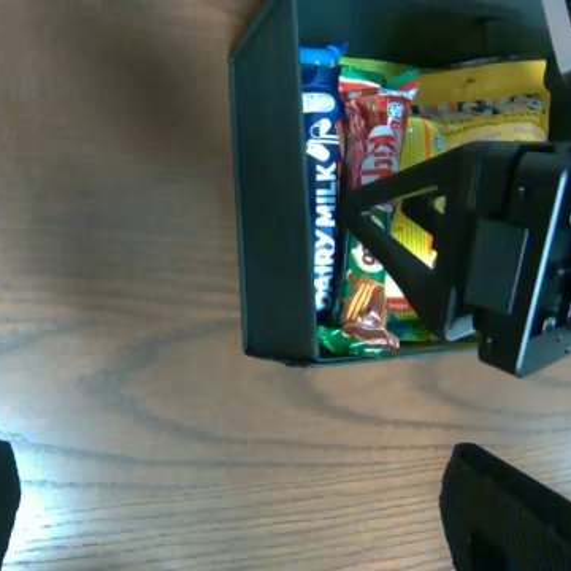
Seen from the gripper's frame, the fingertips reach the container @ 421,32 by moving 11.0 centimetres to the right, 7.4 centimetres up and 25.2 centimetres forward.
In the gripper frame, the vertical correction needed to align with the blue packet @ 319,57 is 6.1 centimetres up.
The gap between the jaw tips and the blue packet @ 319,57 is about 24.1 centimetres.
